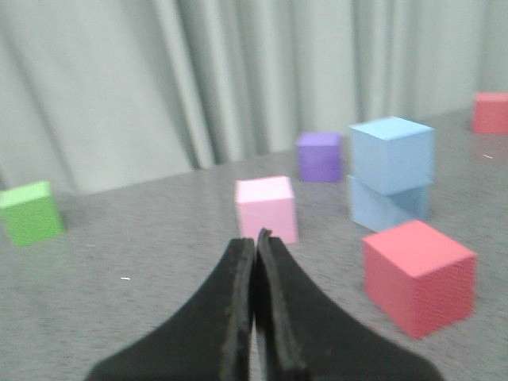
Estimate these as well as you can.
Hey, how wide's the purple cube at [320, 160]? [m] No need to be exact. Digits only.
0.06
